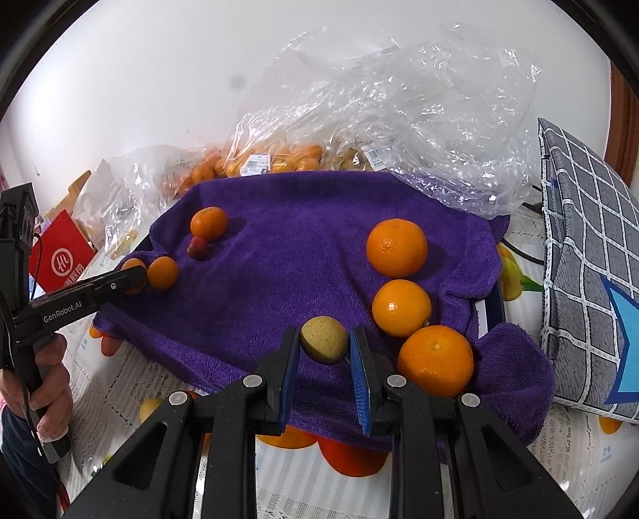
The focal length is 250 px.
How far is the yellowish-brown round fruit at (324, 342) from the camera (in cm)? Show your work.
True size ≈ 2.3 cm
Edges: (324, 316), (324, 363)
Size in the image = 363 − 316 = 47 px
Distance = focal length × true size / size in the image = 250 × 2.3 / 47 = 12.2 cm
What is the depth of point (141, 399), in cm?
13.4
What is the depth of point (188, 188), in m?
0.357
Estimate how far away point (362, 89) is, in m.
0.249
